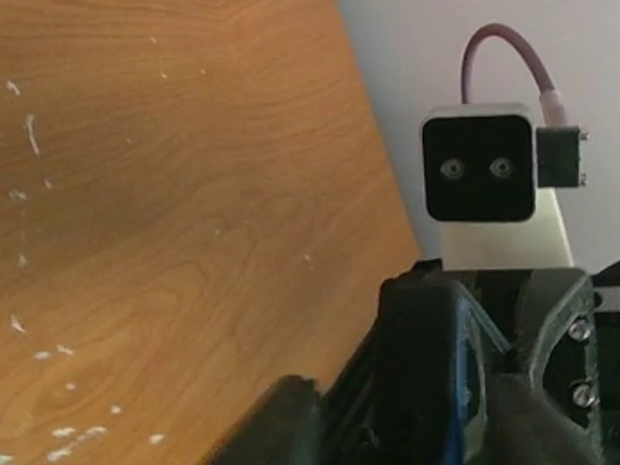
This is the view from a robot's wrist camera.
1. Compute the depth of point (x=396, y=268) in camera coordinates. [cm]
70.1 cm
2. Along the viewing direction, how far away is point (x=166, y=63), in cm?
44.6 cm
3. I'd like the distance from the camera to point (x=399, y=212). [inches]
29.1 in
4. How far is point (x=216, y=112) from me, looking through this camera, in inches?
19.0 in
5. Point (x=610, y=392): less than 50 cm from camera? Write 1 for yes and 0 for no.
1
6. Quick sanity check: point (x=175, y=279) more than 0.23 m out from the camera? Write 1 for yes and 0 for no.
1
